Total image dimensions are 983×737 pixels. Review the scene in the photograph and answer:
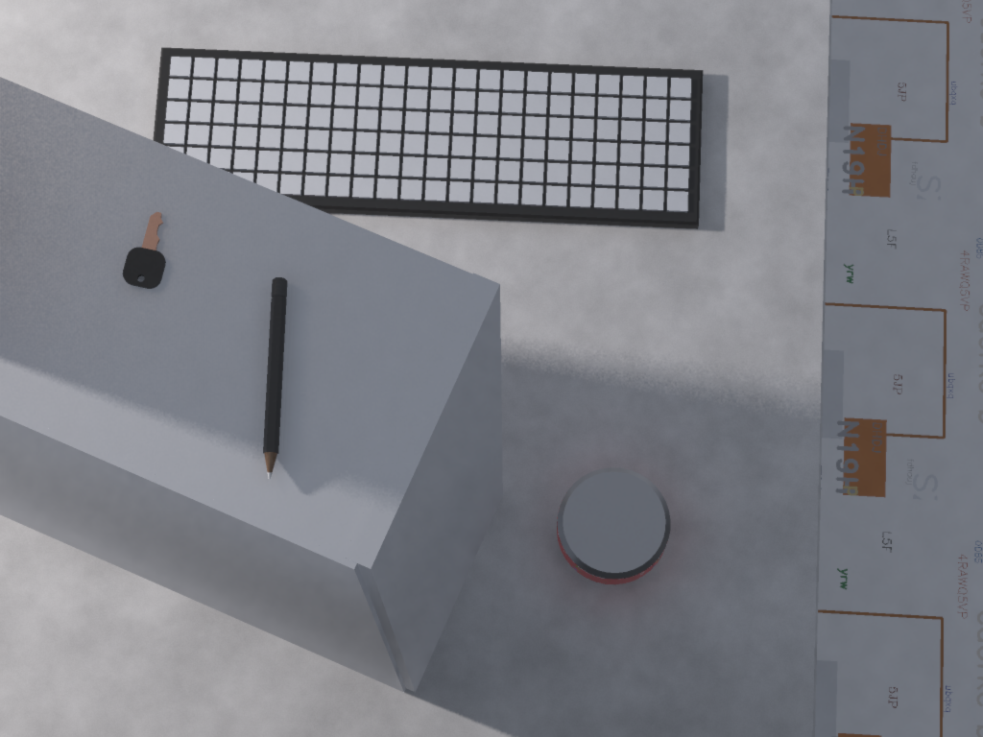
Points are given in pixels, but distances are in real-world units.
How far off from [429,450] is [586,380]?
1.924 feet

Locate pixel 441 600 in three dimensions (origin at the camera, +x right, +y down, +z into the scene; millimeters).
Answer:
(-36, 163, 1607)

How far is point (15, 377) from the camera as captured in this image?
1185 millimetres

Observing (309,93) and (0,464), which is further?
(309,93)

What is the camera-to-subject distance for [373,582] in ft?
3.956

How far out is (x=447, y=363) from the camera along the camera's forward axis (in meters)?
1.185

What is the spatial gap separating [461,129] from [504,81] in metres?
0.053

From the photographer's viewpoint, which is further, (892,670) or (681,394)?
(892,670)

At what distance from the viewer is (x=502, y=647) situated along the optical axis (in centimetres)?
171.9

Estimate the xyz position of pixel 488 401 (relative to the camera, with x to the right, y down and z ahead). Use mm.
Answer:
(-2, 20, 1373)

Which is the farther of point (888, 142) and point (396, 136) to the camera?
point (888, 142)

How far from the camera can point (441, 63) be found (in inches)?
71.68

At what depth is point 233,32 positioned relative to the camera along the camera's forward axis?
1.844 m

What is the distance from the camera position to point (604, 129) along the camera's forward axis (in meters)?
1.803

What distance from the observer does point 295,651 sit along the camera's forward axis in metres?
1.719

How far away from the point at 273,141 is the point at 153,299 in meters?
0.624

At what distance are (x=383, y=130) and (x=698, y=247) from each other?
266 mm
